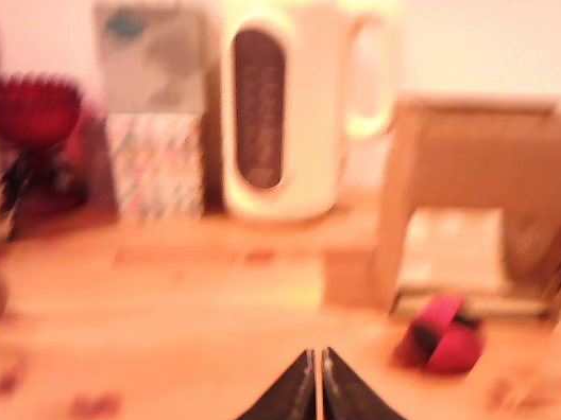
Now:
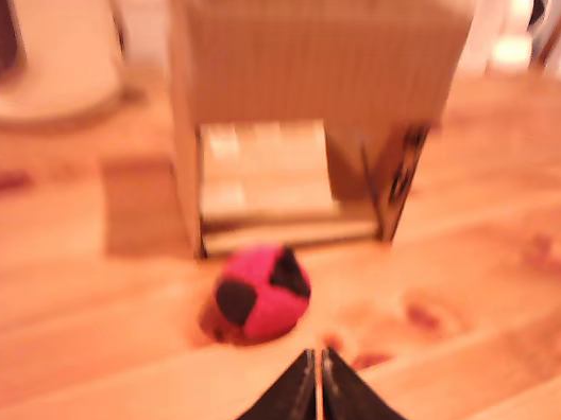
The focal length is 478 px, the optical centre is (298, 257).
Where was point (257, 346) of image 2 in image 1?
[437, 378]
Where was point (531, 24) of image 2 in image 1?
out of view
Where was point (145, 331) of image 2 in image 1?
[354, 352]
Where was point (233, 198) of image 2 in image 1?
[423, 272]
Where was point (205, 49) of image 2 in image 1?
[423, 160]
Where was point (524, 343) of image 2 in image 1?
out of view
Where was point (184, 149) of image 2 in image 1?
[391, 232]
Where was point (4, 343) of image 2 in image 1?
[263, 344]
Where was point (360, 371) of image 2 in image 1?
[529, 405]
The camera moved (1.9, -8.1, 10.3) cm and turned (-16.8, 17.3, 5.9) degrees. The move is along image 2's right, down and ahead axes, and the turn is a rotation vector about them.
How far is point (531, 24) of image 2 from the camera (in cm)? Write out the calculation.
Same point in image 1: out of view, so can't triangulate
Depth ~ 63.7 cm
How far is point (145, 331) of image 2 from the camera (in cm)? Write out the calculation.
Same point in image 1: (354, 352)
Lens distortion: small
Corrected for the turn = (354, 352) rotated by (16.8, -17.3, -5.9) degrees = (210, 211)
Shift in y = 211 - 331 = -120 px
Pixels from centre = 211 - 257 = -46 px
Depth = (focal length * move down - pixels from centre * move ahead) / shift = (478 * (-8.1) - (-46) * 10.3) / (-120) = (-3871.8 - (-473.8)) / (-120) = -3398 / (-120) = 28.3 cm
